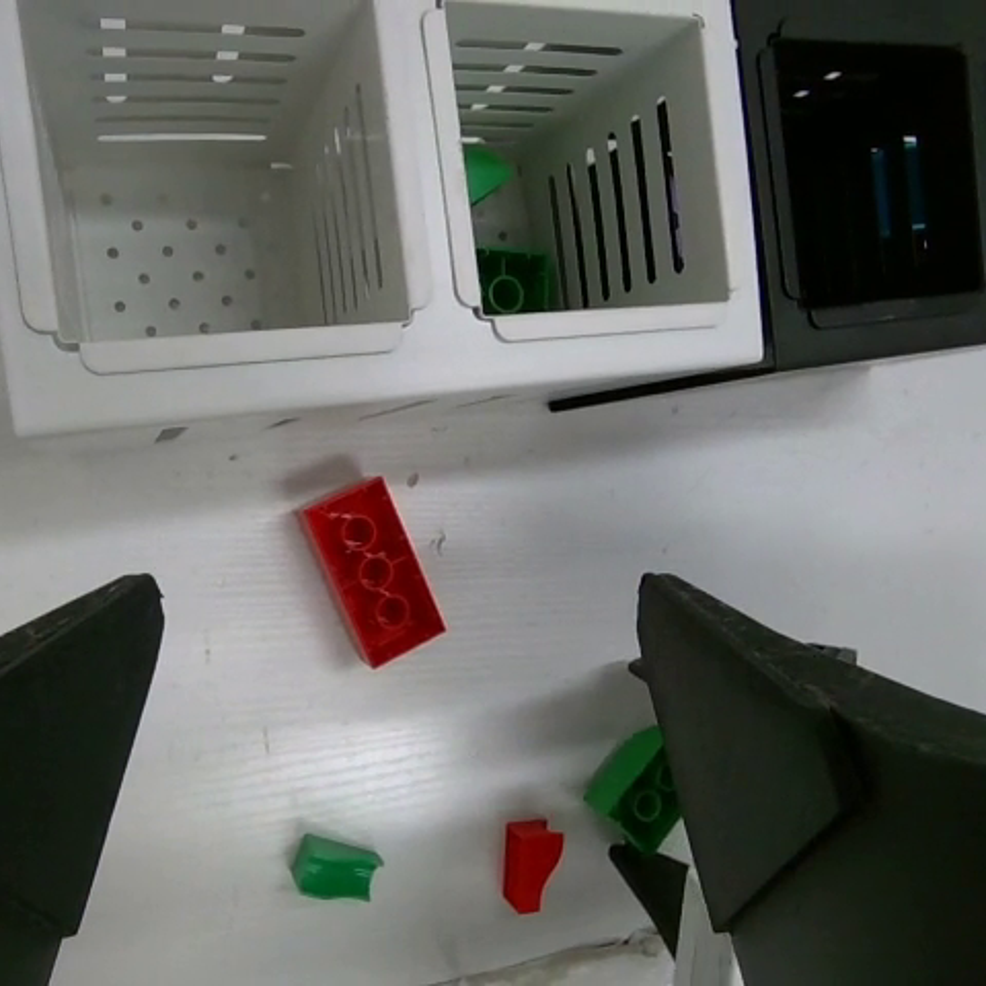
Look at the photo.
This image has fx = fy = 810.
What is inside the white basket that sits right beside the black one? There are green toy pieces inside that white basket.
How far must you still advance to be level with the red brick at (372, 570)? That'd be 8.8 cm.
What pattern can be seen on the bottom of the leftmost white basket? Its bottom has a pattern of small round holes.
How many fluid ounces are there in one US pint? There are 16 US fluid ounces in one US pint.
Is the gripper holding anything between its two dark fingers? No, the fingers are wide open and nothing is gripped between them.
